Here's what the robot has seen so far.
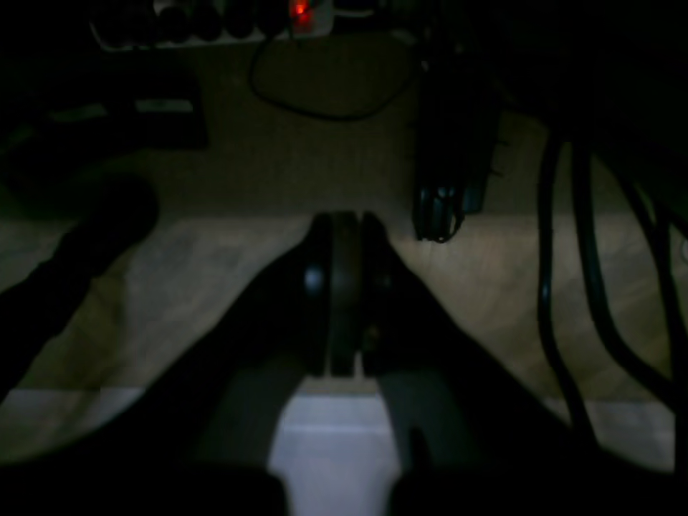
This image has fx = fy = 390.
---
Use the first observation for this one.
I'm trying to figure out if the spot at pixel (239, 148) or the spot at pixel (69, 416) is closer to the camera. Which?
Out of the spot at pixel (239, 148) and the spot at pixel (69, 416), closest to the camera is the spot at pixel (239, 148).
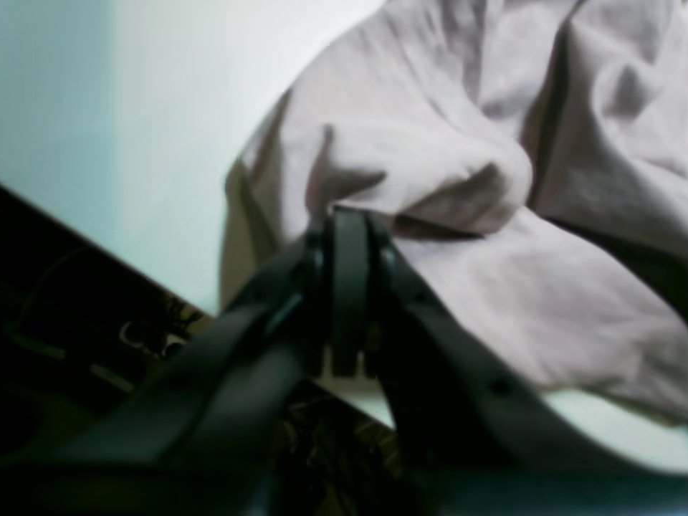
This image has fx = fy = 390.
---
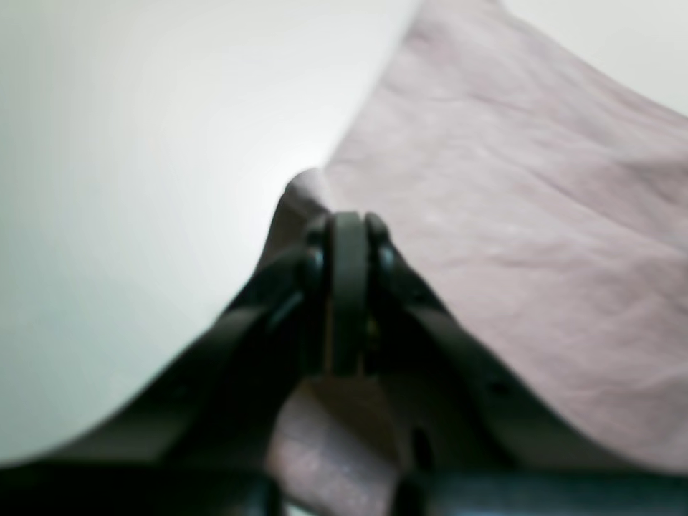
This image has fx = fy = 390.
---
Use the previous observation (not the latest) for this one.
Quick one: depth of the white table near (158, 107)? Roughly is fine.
From the lens, the white table near (158, 107) is about 15 cm away.
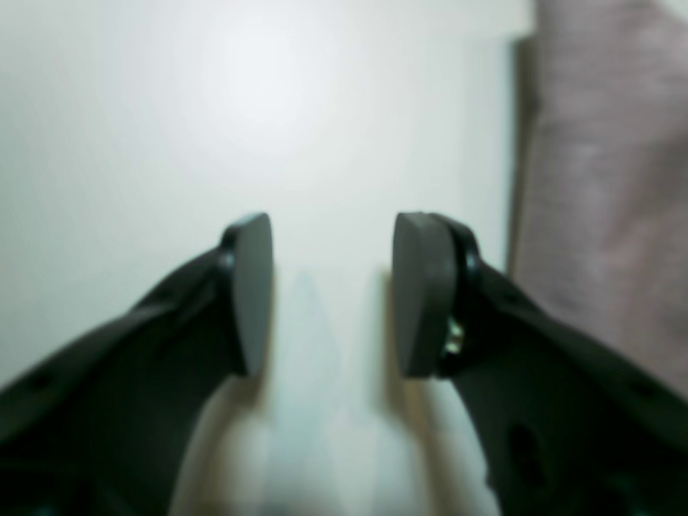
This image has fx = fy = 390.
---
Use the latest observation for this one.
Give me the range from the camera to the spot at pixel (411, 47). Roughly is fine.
Seen from the camera, the spot at pixel (411, 47) lies at a depth of 14 cm.
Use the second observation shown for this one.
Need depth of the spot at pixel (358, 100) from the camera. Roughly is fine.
The picture puts the spot at pixel (358, 100) at a depth of 16 cm.
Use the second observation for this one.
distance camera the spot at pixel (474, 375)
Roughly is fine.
The camera is separated from the spot at pixel (474, 375) by 7 cm.
